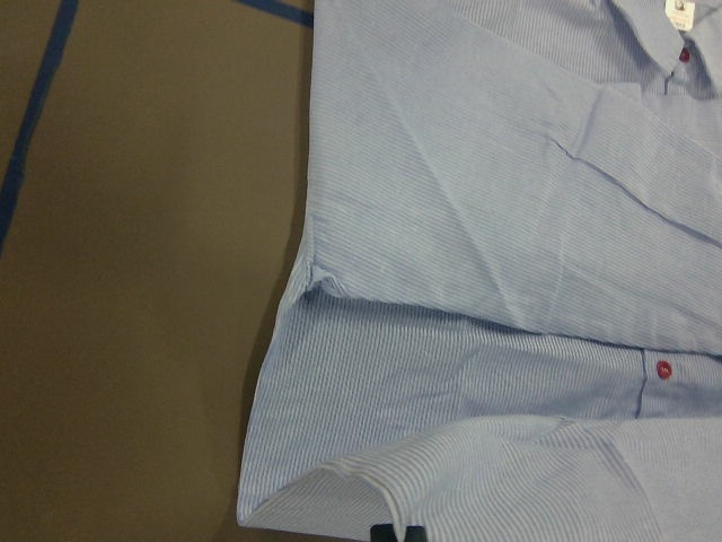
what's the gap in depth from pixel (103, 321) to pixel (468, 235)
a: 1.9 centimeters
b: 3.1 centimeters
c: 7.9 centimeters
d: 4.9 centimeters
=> d
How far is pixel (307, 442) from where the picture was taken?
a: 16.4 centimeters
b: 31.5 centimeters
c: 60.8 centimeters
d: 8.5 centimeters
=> b
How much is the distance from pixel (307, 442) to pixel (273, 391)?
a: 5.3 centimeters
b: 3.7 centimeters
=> b
